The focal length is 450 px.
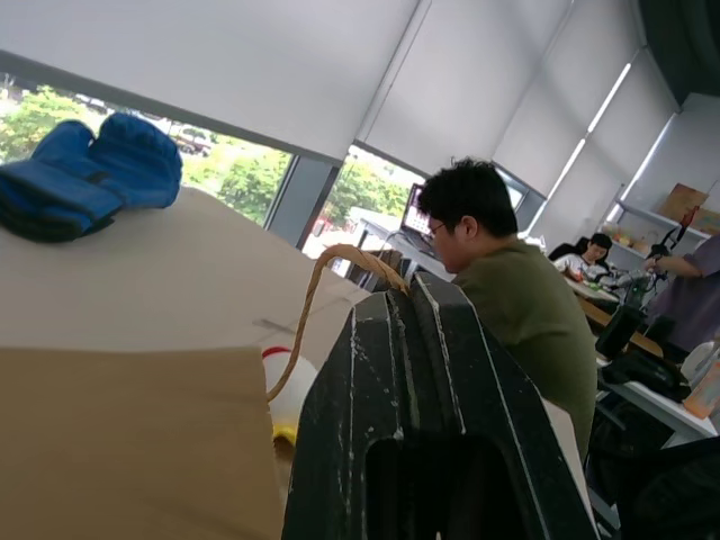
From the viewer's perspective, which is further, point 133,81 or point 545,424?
point 133,81

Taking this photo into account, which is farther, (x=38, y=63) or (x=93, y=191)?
(x=38, y=63)

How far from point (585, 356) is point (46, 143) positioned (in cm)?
98.6

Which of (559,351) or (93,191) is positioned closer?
(93,191)

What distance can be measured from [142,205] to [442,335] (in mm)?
589

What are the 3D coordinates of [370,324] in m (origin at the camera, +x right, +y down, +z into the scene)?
(0.001, 0.009, 0.075)

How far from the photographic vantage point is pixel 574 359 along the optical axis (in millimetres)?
891

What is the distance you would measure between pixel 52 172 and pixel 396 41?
4.481ft

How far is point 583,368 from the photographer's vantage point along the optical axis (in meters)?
0.899

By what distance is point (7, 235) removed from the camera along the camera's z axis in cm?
41.8

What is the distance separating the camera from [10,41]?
659mm

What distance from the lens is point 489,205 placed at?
1.004 m

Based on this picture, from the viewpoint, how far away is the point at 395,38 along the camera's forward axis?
1548 millimetres

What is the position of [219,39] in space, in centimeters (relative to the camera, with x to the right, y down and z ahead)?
(-31.5, -51.0, 97.2)

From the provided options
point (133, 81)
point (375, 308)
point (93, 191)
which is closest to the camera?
point (375, 308)

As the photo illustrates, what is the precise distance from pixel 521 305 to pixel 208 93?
0.839 meters

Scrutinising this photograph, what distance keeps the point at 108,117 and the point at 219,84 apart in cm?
49.7

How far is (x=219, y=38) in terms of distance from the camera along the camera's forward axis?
3.184ft

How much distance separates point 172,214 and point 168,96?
16.24 inches

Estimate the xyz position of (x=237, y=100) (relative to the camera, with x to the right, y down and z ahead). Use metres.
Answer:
(-0.312, -0.427, 1.109)

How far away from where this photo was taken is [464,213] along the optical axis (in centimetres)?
101.5

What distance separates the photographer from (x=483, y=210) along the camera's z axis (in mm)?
1005

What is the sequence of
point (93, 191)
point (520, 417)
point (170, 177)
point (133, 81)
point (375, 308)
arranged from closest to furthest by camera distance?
point (520, 417) → point (375, 308) → point (93, 191) → point (170, 177) → point (133, 81)
